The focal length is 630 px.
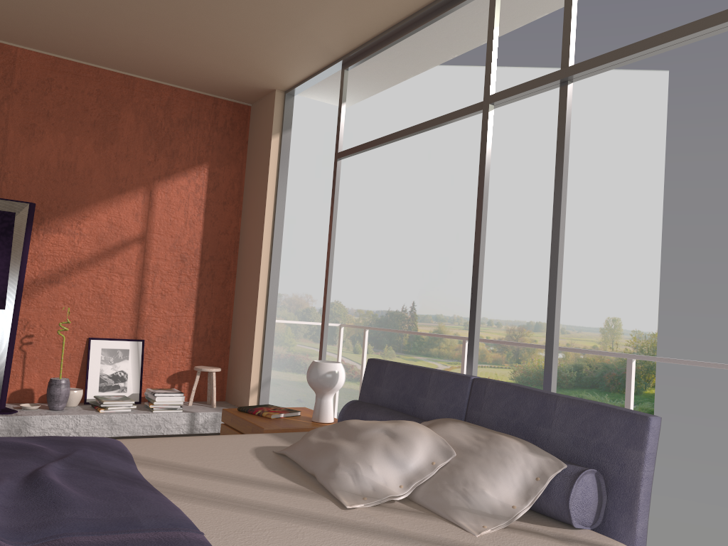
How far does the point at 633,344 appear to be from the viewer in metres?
21.3

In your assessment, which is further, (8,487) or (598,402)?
(598,402)

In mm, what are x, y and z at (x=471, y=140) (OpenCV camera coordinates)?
(3839, -4726, 22471)

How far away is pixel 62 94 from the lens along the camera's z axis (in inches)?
208

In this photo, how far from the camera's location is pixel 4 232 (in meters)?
4.69

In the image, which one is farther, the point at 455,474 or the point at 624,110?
the point at 624,110

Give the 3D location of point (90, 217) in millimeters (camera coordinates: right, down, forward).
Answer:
(-2337, -477, 5391)

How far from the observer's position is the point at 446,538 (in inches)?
71.0

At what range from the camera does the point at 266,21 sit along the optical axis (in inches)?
172

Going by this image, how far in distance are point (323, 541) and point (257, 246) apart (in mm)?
4202

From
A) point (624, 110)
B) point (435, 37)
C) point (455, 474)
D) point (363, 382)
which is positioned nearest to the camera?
point (455, 474)

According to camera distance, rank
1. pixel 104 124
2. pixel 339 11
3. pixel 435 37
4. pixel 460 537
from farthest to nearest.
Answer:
pixel 104 124 → pixel 435 37 → pixel 339 11 → pixel 460 537

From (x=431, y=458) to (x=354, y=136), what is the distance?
849 inches

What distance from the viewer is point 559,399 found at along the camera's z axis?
231 cm

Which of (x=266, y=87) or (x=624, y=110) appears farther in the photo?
(x=624, y=110)

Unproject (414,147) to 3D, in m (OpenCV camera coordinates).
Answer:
(1.83, -4.52, 22.70)

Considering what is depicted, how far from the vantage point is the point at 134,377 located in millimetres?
5495

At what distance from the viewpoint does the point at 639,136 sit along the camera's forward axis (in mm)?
21743

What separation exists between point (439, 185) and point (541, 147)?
3.78 metres

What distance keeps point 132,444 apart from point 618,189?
21.7 m

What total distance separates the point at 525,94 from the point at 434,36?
1.43 metres

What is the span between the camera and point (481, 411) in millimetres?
2610

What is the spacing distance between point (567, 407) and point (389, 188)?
816 inches
